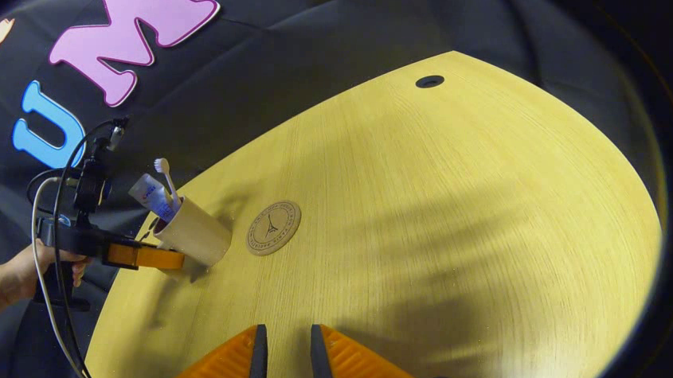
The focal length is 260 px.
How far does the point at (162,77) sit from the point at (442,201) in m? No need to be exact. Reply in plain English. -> 0.57 metres
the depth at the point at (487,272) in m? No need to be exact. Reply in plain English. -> 0.16 metres, roughly.
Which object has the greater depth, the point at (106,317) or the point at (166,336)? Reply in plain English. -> The point at (106,317) is further away.
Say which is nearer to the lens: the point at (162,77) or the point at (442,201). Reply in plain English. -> It looks like the point at (442,201) is nearer.
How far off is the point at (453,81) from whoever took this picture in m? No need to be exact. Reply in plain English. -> The depth is 0.37 metres.
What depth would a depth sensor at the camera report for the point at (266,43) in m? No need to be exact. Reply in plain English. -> Its depth is about 0.43 metres.
